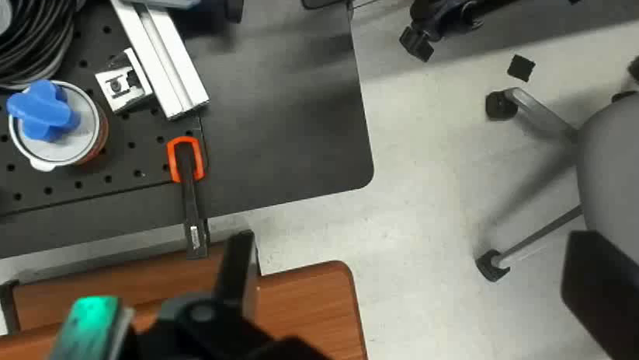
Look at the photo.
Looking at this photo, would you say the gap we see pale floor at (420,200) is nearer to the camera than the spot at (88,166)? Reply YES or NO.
NO.
